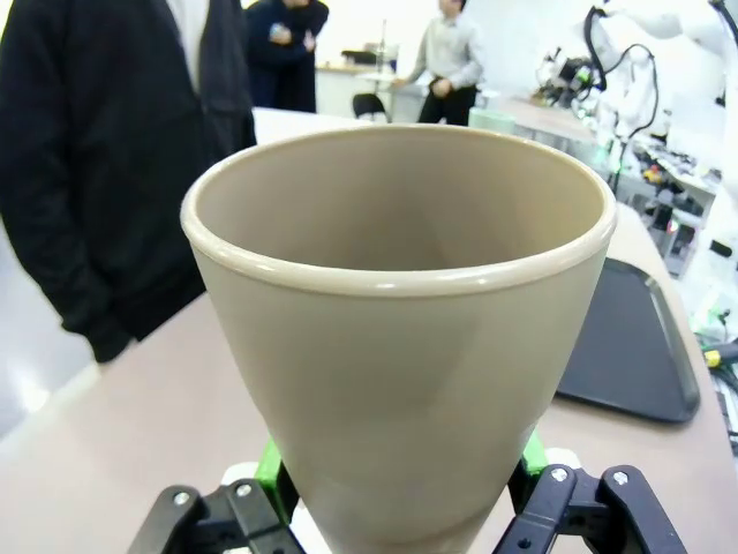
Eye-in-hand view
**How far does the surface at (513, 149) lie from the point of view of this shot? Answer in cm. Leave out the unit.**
9.6

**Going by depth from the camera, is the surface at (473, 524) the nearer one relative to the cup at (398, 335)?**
No.

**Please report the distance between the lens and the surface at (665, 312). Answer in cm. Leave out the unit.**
48.4

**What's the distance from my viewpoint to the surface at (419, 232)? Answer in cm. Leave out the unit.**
11.9

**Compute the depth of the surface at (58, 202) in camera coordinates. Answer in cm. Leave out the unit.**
43.4

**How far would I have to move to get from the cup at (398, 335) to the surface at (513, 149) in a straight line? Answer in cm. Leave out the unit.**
6.6

